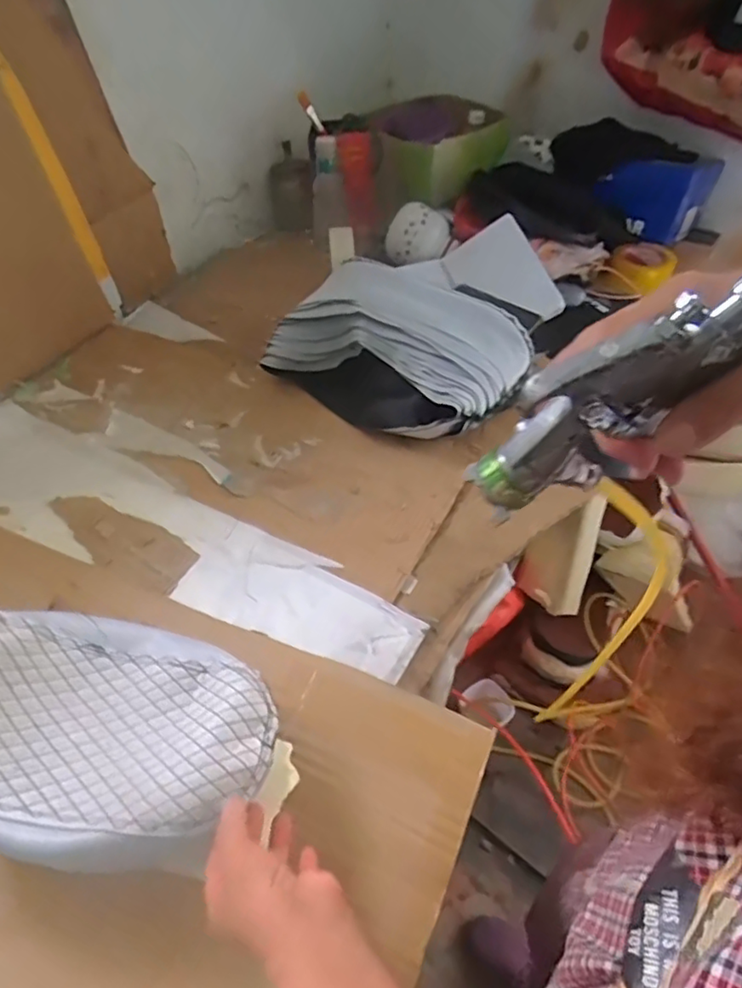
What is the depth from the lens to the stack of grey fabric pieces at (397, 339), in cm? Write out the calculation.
Edges: (312, 292), (495, 409)
Real size parallel to the image plane ≈ 30.4 cm
Apparent size = sqrt((495 - 312)^2 + (409 - 292)^2) = 217 px
Focal length ≈ 600 px
Distance = focal length * real size / apparent size = 600 * 30.4 / 217 = 84.1 cm
